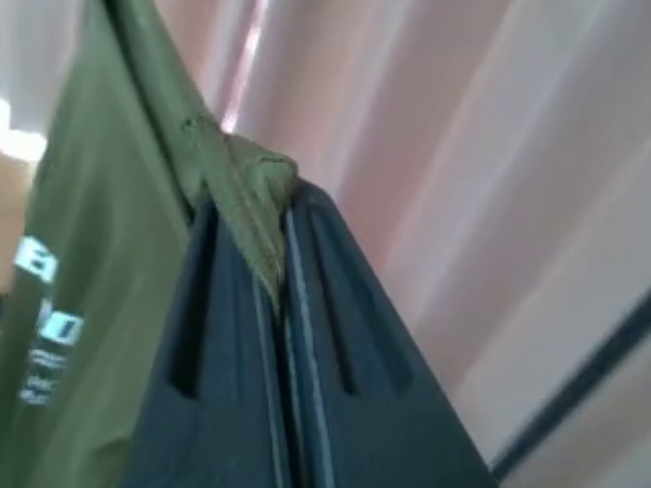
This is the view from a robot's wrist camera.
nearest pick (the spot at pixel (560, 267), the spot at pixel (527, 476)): spot at pixel (560, 267)
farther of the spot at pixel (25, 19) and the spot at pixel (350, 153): spot at pixel (25, 19)
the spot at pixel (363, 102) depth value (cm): 77.9
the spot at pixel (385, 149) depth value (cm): 80.1
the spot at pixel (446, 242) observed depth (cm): 83.4
